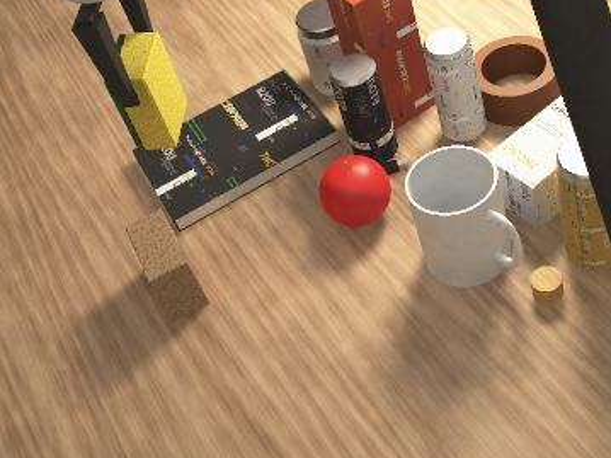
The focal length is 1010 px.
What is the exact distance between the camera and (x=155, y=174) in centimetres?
123.1

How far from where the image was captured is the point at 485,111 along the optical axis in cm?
116.1

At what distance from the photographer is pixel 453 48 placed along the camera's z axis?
3.492ft

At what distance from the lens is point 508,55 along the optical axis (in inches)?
46.75

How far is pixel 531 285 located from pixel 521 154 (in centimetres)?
14.3

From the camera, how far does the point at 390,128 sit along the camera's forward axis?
1143 millimetres

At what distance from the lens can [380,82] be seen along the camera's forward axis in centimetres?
110.2

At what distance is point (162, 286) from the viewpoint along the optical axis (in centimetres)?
105.8

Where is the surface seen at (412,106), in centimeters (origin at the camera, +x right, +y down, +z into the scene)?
(12.8, -14.7, 119.3)

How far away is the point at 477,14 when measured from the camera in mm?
1302

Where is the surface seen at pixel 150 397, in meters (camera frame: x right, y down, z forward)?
(-0.156, 0.170, 1.044)

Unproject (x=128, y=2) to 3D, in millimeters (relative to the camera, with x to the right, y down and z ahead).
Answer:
(-157, -202, 897)

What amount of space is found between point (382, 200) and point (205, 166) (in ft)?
0.82

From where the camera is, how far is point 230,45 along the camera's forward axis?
1397 mm
